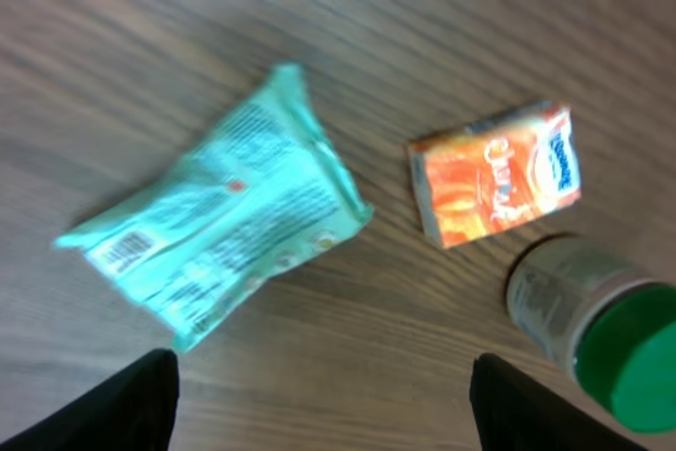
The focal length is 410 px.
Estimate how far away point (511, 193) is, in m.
0.193
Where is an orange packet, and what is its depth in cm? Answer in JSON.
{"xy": [497, 167], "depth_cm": 18.7}
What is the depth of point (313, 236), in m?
0.185
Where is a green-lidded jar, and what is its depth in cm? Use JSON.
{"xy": [630, 333], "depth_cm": 17.1}
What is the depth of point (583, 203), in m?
0.232
